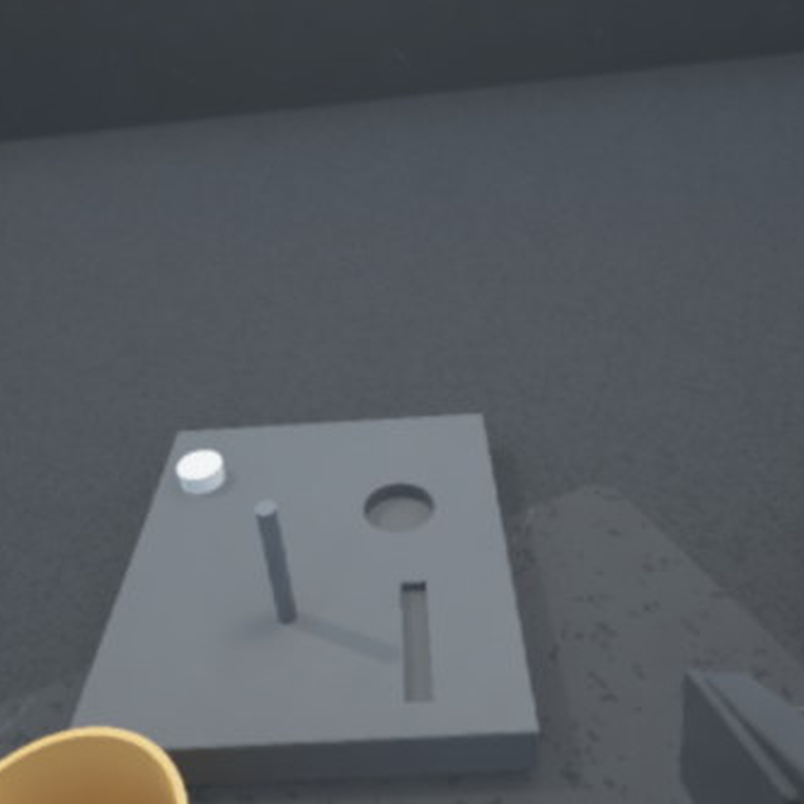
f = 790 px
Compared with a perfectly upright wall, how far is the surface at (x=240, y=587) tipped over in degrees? 90 degrees.
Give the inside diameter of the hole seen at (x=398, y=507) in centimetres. 2.7 cm.
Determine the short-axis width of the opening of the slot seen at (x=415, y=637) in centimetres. 0.9 cm.
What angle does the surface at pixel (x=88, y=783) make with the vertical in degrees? 2 degrees.
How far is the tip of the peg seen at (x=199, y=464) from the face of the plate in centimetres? 0.8 cm.
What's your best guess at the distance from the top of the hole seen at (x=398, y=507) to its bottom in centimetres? 0.8 cm.
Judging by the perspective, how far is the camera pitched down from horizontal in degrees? 35 degrees.
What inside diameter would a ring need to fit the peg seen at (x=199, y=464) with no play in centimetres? 1.7 cm.
